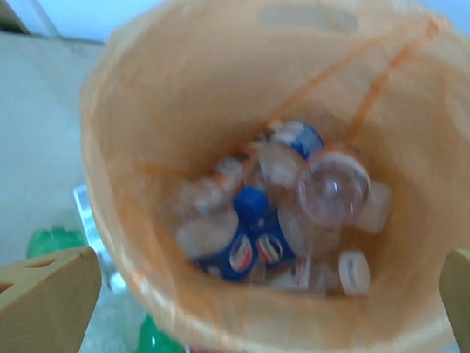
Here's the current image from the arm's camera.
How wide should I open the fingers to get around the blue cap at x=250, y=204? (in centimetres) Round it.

3

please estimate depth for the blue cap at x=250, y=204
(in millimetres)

301

